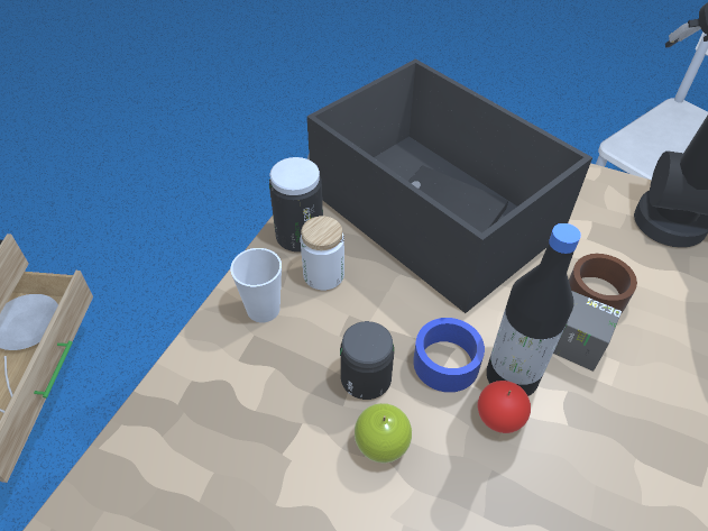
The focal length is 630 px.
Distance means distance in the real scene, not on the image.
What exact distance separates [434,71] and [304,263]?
17.22 inches

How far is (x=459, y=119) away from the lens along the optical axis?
1.14 metres

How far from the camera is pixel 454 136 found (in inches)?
46.27

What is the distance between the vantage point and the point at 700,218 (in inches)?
42.66

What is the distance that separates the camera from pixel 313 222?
38.03 inches

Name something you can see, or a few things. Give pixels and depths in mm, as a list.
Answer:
- bottle (535,316): 755 mm
- cup (256,273): 972 mm
- jar (294,199): 976 mm

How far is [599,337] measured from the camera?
2.871 feet

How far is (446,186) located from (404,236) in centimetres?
19.1

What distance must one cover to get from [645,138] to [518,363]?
139.6cm

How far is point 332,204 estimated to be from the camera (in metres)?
1.14

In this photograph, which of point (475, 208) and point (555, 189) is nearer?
point (555, 189)

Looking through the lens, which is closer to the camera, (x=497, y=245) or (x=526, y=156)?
(x=497, y=245)

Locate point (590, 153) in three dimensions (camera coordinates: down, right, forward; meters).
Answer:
(-0.462, 0.975, 2.609)

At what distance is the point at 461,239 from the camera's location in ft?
2.95

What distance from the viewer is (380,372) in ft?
2.75

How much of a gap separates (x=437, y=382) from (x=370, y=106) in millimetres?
522

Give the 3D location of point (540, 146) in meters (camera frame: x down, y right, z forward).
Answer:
(-0.195, 0.304, 1.033)

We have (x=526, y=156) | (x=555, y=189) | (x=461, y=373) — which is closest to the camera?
(x=461, y=373)
